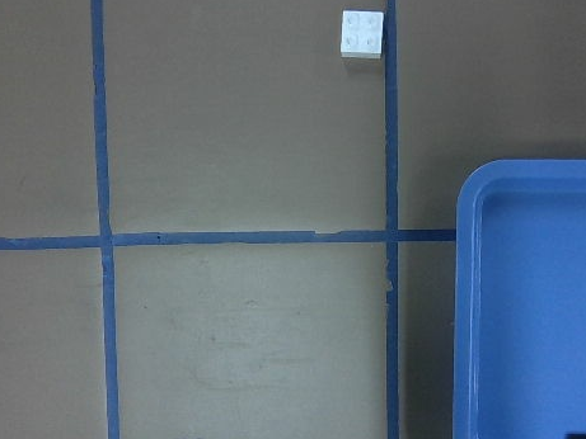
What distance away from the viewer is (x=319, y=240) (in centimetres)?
49.0

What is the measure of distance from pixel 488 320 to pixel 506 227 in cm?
7.8

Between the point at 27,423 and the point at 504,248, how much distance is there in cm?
43.4

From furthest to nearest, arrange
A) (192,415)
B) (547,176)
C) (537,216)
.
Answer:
(192,415)
(537,216)
(547,176)

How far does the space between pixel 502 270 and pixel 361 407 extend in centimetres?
16.5

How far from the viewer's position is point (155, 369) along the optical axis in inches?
20.03

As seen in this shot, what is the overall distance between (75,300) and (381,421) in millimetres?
280

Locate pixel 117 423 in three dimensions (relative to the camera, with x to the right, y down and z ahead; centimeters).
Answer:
(-15.1, 17.6, 51.4)

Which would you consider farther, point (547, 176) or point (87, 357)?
point (87, 357)

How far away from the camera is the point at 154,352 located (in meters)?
0.508

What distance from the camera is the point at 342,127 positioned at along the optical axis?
48.5 centimetres

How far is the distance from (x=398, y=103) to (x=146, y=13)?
0.719ft

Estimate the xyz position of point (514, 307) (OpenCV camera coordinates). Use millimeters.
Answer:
(182, 73, 474)

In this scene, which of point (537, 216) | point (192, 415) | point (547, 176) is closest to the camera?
point (547, 176)

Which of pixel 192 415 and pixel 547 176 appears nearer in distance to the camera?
pixel 547 176

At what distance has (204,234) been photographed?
1.640ft

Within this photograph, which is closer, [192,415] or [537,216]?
[537,216]

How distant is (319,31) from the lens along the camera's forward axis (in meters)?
0.485

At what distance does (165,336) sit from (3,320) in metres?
0.142

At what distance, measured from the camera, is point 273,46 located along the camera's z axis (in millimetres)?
489

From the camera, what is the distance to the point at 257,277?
19.56 inches

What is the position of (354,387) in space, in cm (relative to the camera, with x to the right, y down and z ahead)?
(5.1, 14.2, 49.1)

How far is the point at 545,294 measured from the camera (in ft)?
1.543
